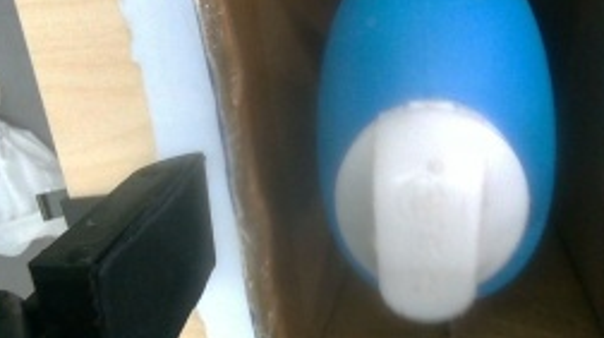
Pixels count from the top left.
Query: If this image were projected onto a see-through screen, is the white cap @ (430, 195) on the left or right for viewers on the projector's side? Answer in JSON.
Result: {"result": "right"}
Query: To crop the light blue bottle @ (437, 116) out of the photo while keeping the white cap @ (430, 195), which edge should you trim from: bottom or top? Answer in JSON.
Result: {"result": "top"}
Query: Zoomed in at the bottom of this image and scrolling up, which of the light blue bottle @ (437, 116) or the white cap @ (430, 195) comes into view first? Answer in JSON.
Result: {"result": "the white cap"}
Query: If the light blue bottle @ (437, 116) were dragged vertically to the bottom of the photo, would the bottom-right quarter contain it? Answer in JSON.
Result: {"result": "yes"}
